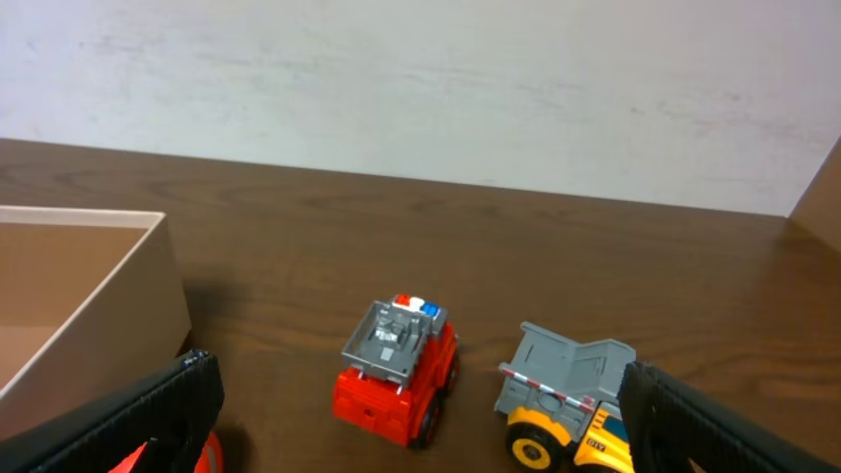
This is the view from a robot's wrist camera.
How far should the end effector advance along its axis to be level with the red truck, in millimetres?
about 95 millimetres

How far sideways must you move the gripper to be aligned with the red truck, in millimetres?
left by 10 millimetres

